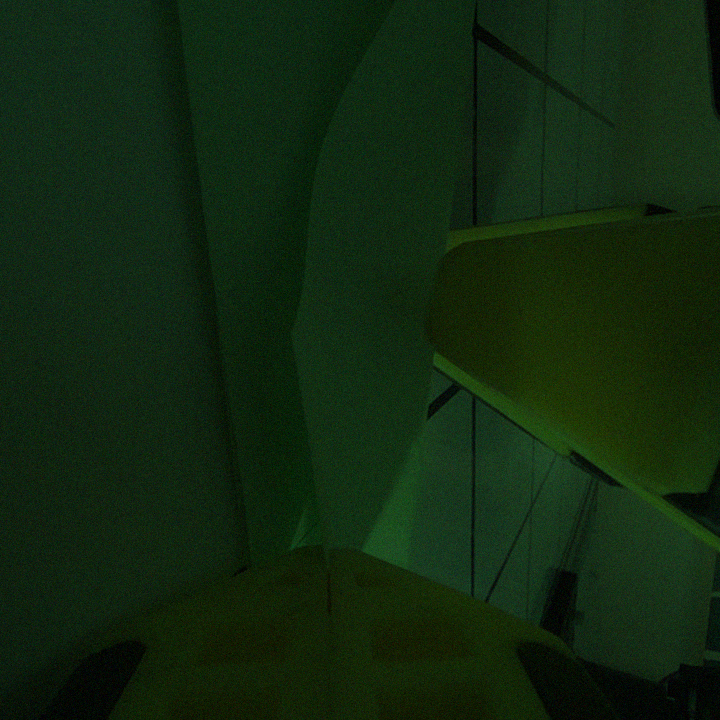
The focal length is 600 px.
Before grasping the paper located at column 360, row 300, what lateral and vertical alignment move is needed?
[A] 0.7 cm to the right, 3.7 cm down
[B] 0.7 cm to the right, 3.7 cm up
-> B
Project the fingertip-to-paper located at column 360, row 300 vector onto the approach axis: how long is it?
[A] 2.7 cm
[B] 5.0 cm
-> A
